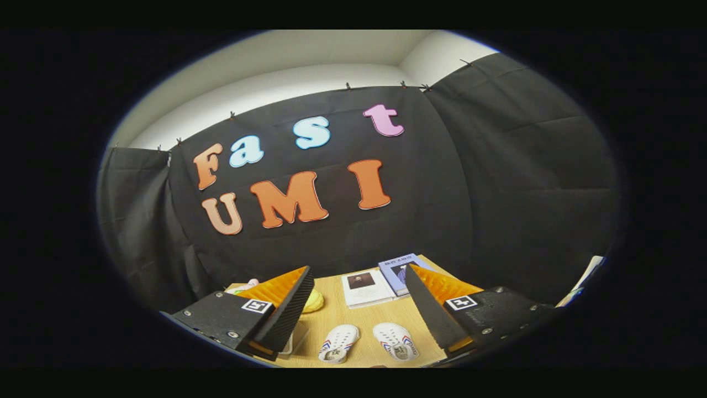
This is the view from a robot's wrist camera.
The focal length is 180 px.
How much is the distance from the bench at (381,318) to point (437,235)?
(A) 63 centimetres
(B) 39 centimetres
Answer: (A)
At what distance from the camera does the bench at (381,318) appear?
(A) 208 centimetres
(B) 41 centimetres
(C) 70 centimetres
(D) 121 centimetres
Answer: (B)
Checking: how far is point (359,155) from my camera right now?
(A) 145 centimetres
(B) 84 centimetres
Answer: (B)
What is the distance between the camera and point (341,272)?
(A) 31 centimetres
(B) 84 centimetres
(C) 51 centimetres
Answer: (B)
